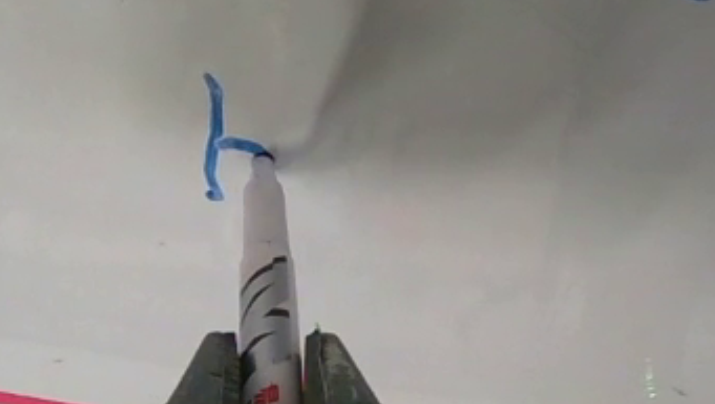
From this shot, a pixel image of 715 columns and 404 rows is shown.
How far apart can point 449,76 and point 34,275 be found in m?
0.114

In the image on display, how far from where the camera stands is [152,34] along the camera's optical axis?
0.164 meters

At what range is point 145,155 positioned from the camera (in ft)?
0.607

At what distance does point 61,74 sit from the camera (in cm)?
17.1

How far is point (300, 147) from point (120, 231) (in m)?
0.050

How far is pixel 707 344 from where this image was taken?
220mm

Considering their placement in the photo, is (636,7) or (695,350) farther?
(695,350)

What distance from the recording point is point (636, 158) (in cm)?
18.0

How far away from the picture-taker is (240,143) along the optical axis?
18.1cm

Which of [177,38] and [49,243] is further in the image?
[49,243]

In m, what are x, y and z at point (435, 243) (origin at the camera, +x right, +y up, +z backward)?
(0.016, -0.009, -0.199)

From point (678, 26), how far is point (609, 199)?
42 mm

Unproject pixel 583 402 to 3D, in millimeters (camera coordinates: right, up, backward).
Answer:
(59, -53, -239)

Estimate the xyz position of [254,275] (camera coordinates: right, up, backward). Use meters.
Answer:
(-0.018, -0.013, -0.152)

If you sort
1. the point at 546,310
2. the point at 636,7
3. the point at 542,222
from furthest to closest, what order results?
the point at 546,310, the point at 542,222, the point at 636,7

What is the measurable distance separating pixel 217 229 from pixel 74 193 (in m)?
0.032

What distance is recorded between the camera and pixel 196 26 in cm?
16.2

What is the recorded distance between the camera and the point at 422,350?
22.7cm

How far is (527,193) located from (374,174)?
0.031 meters

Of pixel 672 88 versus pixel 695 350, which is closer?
pixel 672 88

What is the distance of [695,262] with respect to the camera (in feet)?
0.655

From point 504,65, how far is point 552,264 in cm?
5.6

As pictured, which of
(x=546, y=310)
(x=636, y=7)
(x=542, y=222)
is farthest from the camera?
(x=546, y=310)
